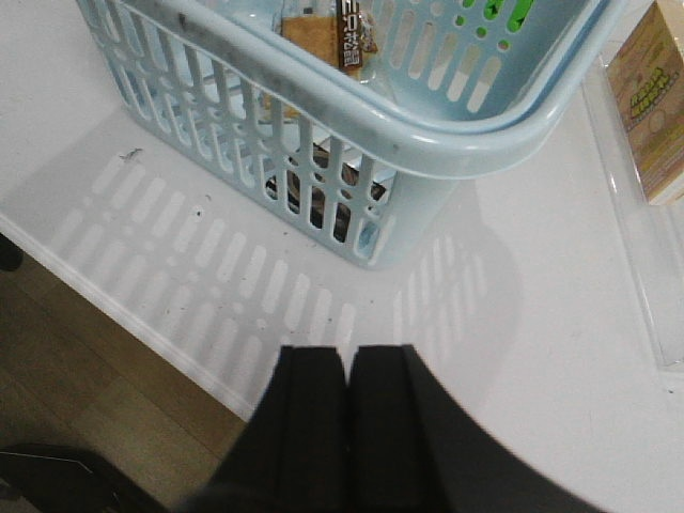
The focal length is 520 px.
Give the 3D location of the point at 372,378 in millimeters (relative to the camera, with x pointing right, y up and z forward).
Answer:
(6, -26, 100)

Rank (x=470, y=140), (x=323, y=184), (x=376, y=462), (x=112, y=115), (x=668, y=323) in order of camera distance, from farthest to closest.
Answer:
1. (x=112, y=115)
2. (x=668, y=323)
3. (x=323, y=184)
4. (x=470, y=140)
5. (x=376, y=462)

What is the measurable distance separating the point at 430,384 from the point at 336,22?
378 millimetres

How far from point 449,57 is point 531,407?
274 mm

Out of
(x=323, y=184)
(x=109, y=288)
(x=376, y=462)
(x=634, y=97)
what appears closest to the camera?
(x=376, y=462)

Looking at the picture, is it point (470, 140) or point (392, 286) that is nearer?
point (470, 140)

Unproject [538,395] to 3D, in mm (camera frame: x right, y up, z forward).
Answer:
(134, -102, 356)

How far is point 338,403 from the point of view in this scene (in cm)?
9.1

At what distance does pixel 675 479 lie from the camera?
34.0 centimetres

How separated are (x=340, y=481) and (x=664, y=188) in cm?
43.9

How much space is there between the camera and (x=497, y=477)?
0.069 meters

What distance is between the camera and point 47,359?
1.074 m

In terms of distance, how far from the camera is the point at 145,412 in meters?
1.051

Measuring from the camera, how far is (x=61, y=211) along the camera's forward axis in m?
0.379

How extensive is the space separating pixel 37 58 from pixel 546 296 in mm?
453

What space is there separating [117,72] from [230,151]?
0.100 metres

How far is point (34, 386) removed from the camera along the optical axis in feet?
3.436

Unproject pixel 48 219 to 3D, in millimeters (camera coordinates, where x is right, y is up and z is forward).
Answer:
(-205, 17, 375)

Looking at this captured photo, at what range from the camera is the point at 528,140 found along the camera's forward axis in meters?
0.216

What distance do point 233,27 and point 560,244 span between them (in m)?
0.307

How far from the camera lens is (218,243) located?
38.2 cm

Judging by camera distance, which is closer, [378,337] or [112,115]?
[378,337]

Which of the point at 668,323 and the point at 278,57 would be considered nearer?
the point at 278,57
